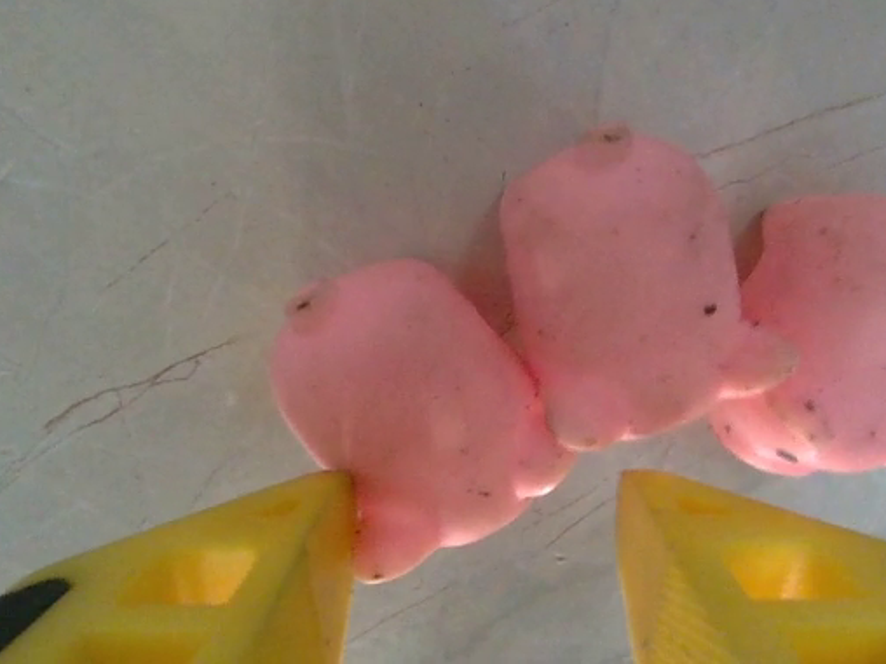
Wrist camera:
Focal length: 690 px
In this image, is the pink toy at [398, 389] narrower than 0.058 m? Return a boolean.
true

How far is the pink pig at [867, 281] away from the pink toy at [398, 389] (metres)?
~0.065 m

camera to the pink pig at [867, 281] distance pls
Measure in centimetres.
Around 9.3 cm.

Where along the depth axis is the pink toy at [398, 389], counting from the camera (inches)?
Its depth is about 3.4 in.

